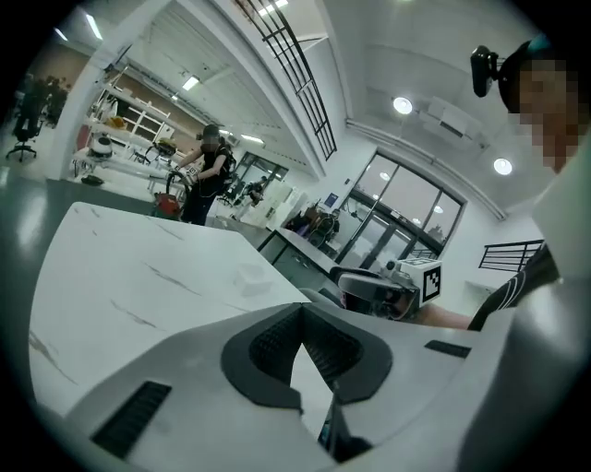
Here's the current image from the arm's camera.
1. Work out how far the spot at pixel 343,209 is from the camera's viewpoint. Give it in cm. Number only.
446.6
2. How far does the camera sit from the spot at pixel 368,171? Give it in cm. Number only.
425.5
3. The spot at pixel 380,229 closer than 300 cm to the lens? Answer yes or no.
no
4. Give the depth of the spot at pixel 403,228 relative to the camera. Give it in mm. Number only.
3692
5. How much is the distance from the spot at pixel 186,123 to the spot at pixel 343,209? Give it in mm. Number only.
6361
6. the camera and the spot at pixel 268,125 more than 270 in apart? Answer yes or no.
no
